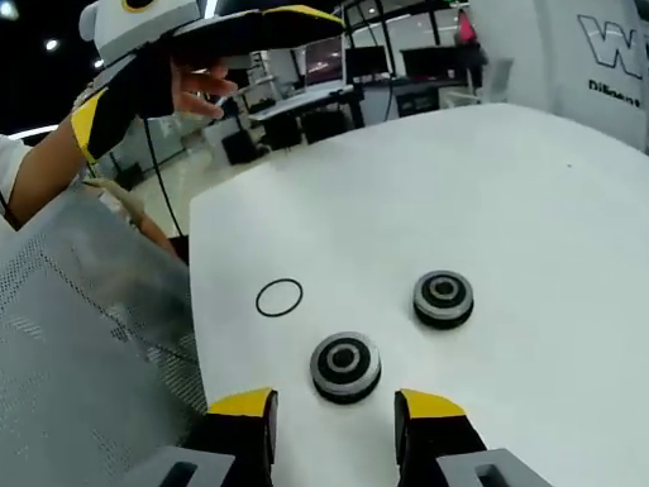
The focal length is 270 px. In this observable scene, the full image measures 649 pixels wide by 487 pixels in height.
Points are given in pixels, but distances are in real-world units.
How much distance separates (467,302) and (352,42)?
506.5cm

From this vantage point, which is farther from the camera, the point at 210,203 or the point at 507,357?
the point at 210,203

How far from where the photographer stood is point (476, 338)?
150 millimetres

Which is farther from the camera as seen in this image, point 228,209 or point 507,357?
point 228,209

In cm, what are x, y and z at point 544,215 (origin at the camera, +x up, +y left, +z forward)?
(3.6, -24.7, 22.6)

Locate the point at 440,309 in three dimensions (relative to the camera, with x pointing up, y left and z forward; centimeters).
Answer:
(-4.2, -7.4, 15.6)

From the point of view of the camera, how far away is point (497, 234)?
0.222 m

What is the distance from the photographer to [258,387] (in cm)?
16.0

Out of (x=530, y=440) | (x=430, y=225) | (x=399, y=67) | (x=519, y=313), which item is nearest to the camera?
(x=530, y=440)

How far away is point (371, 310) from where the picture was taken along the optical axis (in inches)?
7.59

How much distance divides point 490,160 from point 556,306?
0.301 meters

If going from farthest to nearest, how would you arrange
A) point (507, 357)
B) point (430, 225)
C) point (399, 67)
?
point (399, 67) > point (430, 225) > point (507, 357)

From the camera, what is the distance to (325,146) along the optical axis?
57.9cm

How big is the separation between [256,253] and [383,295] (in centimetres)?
15.5

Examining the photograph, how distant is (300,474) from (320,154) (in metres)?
0.519

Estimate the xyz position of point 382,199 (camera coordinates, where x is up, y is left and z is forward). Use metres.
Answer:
(0.055, -0.071, 0.322)

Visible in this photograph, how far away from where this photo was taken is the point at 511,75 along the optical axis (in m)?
1.319

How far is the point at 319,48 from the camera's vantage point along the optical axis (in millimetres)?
687

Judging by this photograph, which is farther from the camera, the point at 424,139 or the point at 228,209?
the point at 424,139

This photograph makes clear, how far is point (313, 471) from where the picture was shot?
0.108 metres

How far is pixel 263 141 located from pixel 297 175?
3.595 m

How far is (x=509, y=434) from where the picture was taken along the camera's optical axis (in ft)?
0.303

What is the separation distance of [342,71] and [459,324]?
0.671 meters
